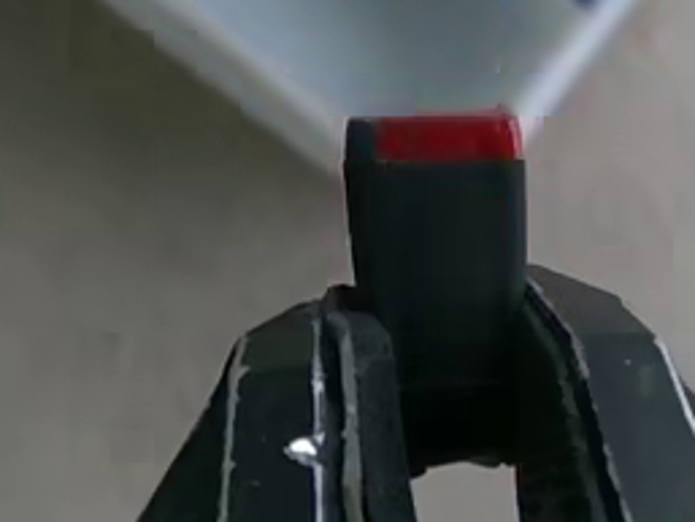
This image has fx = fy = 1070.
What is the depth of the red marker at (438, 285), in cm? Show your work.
Actual size ~ 2.9 cm
Endpoints: (433, 118), (444, 461)
Size in pixels = sqrt((444 - 433)**2 + (461 - 118)**2) = 343 px
Distance = focal length * actual size / size in pixels = 1070 * 2.9 / 343 = 9.0 cm
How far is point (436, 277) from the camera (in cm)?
8.8
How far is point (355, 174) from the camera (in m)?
0.089
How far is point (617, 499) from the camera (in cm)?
6.4
